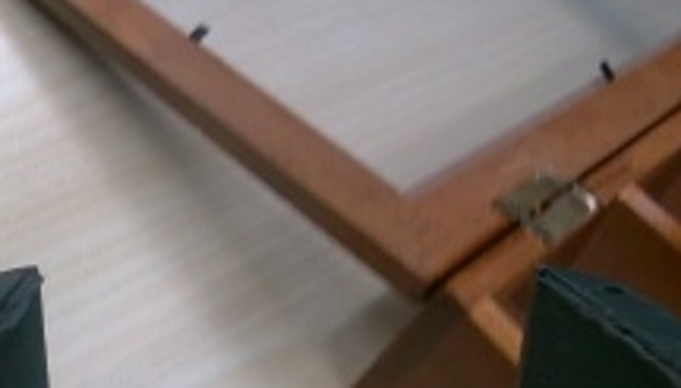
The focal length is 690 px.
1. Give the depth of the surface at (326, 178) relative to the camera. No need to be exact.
The surface at (326, 178) sits about 160 mm away.
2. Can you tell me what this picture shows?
It is a slightly blurry close-up of an open, hinged wooden box with a framed lid, resting on a pale wood-grain surface.
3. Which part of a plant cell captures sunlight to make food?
The chloroplast
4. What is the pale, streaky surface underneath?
The open wooden box and its framed lid are above it.
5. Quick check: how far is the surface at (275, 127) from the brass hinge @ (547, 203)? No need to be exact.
They're about 65 mm apart.
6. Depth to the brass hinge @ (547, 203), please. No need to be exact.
Roughly 167 mm.
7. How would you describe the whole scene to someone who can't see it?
A reddish-brown wooden box with inner dividers lies open on a light surface with a faint wood grain, its framed lid swung out to the side. A metal hinge joins the two parts, and small black tabs stick out from the inner edge of the frame. Two dark gripper fingers show at the lower left and lower right.
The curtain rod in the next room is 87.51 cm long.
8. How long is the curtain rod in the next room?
87.51 cm
